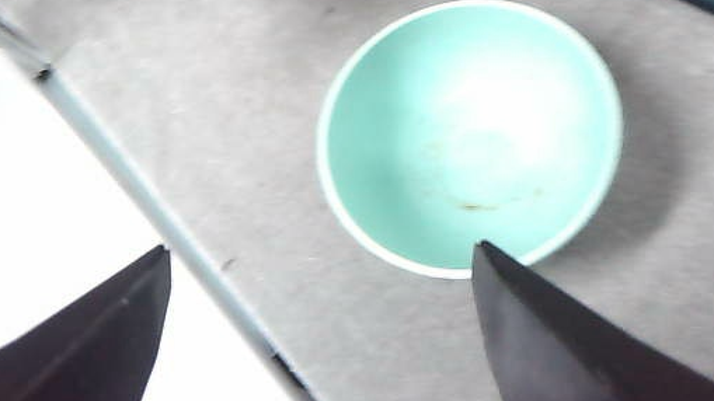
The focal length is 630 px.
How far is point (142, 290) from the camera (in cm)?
10.4
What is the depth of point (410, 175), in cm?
31.0
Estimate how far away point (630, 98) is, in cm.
28.4
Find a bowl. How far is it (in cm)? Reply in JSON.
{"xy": [472, 124], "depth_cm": 31.0}
